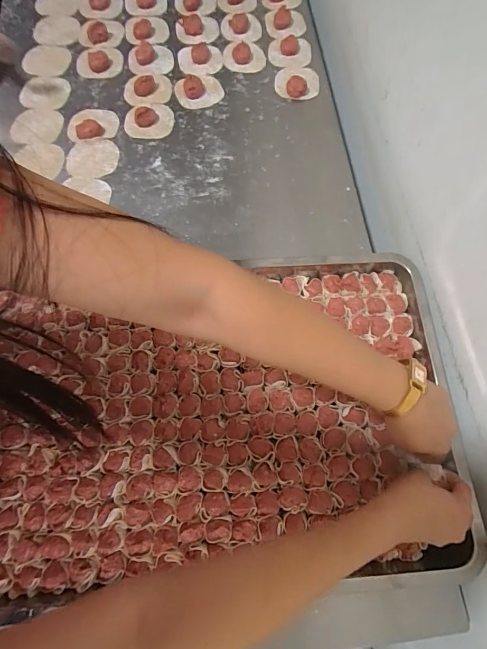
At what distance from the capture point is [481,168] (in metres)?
0.392

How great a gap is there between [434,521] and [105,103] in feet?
2.576

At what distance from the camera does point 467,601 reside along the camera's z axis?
424 millimetres

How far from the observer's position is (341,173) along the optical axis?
0.615m

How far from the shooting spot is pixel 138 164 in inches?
24.02

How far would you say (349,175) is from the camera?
0.612 meters

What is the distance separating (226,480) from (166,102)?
0.642 meters

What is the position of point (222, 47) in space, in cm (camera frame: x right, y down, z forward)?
(-4.2, -54.6, 72.3)

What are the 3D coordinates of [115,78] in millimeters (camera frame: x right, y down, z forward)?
(-234, -452, 674)

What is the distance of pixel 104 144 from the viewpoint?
0.617 meters

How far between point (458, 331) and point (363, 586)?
1.006 feet

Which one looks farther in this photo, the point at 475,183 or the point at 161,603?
the point at 475,183

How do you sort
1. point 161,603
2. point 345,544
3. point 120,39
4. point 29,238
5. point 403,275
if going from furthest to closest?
1. point 120,39
2. point 403,275
3. point 345,544
4. point 161,603
5. point 29,238

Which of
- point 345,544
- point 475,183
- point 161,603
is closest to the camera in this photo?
point 161,603

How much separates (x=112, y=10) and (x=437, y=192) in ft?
2.412

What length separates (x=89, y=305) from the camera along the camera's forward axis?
0.236m

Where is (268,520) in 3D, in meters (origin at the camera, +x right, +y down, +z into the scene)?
(0.028, 0.221, 0.414)

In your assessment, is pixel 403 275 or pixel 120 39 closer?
pixel 403 275

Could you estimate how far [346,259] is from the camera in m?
0.506

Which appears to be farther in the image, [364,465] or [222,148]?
[222,148]

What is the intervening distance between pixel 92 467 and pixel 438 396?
15.26 inches

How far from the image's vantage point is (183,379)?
458 millimetres

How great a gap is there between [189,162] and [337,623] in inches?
26.40
